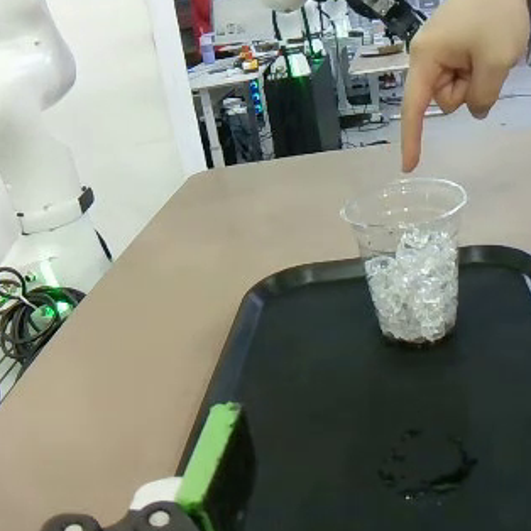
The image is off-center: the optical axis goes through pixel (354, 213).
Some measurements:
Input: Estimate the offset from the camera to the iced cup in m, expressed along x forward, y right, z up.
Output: (0.413, 0.045, -0.055)
